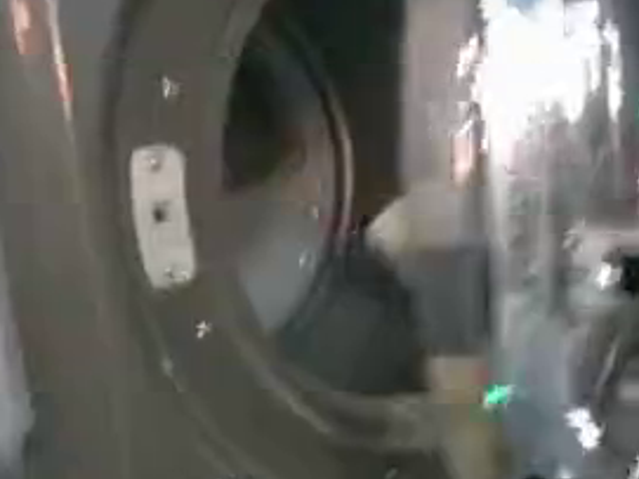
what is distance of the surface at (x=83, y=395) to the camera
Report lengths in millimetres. The surface at (x=83, y=395) sits 472 mm from the camera.
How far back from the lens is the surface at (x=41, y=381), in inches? Along the camera's viewing axis, the surface at (x=41, y=381) is 18.2 in out.
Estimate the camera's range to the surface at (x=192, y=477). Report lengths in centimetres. From the lens, the surface at (x=192, y=477) is about 50.5 cm away.
